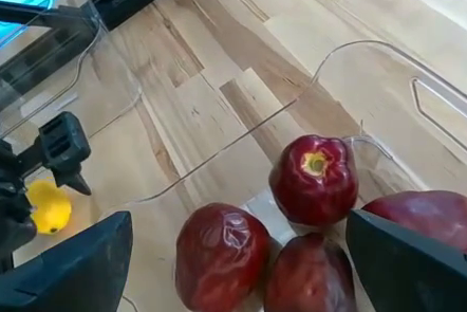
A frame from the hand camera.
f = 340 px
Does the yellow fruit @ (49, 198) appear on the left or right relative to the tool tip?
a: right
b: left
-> b: left
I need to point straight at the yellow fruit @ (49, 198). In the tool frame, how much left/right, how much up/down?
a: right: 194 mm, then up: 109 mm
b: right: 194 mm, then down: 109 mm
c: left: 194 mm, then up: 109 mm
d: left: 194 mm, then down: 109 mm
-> d: left: 194 mm, then down: 109 mm
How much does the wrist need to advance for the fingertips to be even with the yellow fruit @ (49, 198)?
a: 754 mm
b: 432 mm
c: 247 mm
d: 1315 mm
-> c: 247 mm
